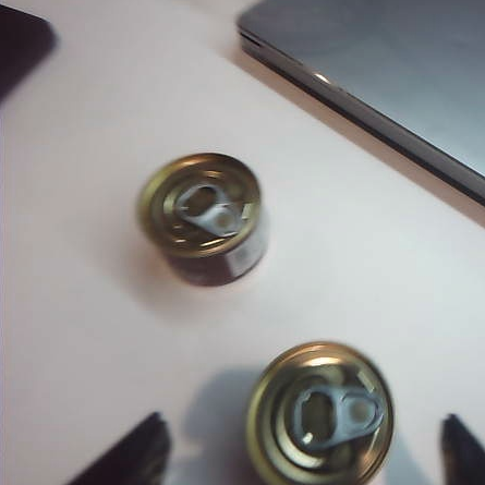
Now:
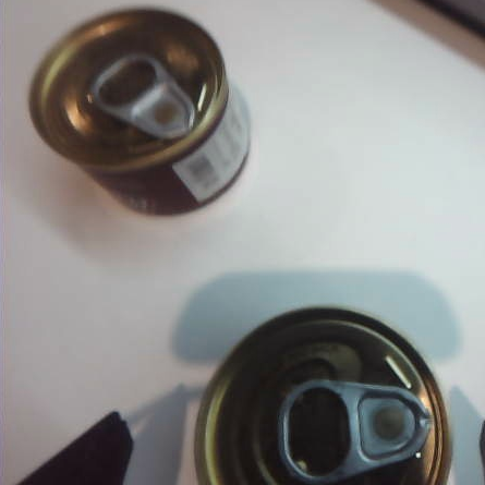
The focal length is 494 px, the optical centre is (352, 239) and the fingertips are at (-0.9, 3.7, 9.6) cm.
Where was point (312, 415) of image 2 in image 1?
[314, 408]
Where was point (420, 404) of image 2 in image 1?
[378, 400]
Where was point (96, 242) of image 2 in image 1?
[161, 304]
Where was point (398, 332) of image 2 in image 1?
[366, 358]
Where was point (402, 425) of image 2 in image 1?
[367, 413]
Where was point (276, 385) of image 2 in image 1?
[293, 389]
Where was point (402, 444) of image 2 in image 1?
[367, 424]
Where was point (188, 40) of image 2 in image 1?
[238, 175]
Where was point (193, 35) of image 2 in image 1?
[242, 172]
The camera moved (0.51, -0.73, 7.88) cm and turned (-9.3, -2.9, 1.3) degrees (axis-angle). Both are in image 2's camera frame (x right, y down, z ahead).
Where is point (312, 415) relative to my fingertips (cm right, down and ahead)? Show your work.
Same point in image 1: (314, 408)
Lens distortion: small
Without the rotation = (314, 408) rotated by (9.3, 2.9, -1.3) degrees = (343, 323)
Shift in y = 323 - 415 = -92 px
Pixels from centre = 323 - 239 = 84 px
Depth = (focal length · move down - pixels from centre · move ahead) / shift = (494 · (-0.73) - 84 · 7.88) / (-92) = (-360.62 - 661.92) / (-92) = -1022.54 / (-92) = 11.1 cm
Right of the camera = (x - centre x) · depth / focal length = (312 - 352) · 11.1 / 494 = -0.9 cm
Down from the camera = (y - centre y) · depth / focal length = (415 - 239) · 11.1 / 494 = 4.0 cm
Offset = (right, down, depth) - fingertips = (-0.9, 4.0, 11.1) - (-0.9, 3.7, 9.6) = (0.0, 0.3, 1.5) cm
Between the fingers? maybe
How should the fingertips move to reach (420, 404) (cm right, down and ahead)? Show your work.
Same point in image 1: (378, 400)
Lens distortion: small
Without the rotation = (378, 400) rotated by (9.3, 2.9, -1.3) degrees = (404, 315)
Shift in y = 315 - 404 = -89 px
Pixels from centre = 315 - 239 = 76 px
Depth = (focal length · move down - pixels from centre · move ahead) / shift = (494 · (-0.73) - 76 · 7.88) / (-89) = (-360.62 - 598.88) / (-89) = -959.5 / (-89) = 10.8 cm
Right of the camera = (x - centre x) · depth / focal length = (420 - 352) · 10.8 / 494 = 1.5 cm
Down from the camera = (y - centre y) · depth / focal length = (404 - 239) · 10.8 / 494 = 3.6 cm
Offset = (right, down, depth) - fingertips = (1.5, 3.6, 10.8) - (-0.9, 3.7, 9.6) = (2.4, -0.1, 1.2) cm
Between the fingers? maybe
